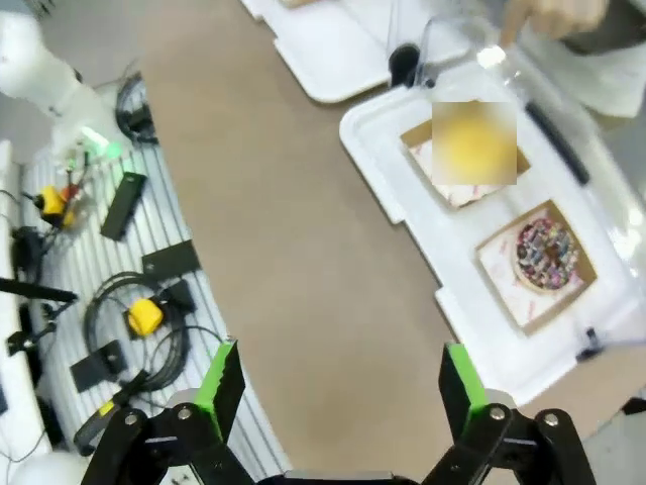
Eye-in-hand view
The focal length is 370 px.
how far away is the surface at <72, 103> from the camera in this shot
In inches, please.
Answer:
23.7
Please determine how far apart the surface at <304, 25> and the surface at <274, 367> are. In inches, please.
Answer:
22.9
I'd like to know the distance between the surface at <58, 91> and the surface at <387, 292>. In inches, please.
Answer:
28.7
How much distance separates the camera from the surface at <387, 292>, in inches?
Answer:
17.9
